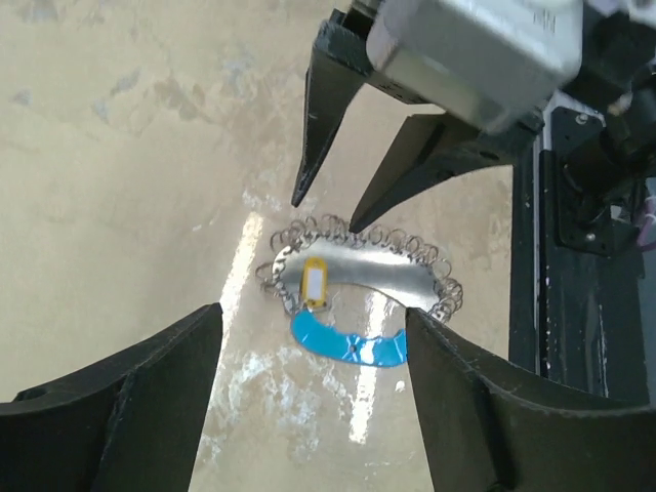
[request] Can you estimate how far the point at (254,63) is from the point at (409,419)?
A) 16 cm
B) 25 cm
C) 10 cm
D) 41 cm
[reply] D
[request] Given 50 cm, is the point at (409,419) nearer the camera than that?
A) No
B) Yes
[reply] B
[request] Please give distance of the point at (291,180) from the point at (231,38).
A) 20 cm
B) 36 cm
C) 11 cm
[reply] A
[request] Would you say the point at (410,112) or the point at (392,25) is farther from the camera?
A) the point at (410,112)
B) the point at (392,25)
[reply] A
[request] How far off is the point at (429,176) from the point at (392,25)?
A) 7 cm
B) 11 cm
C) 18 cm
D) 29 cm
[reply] B
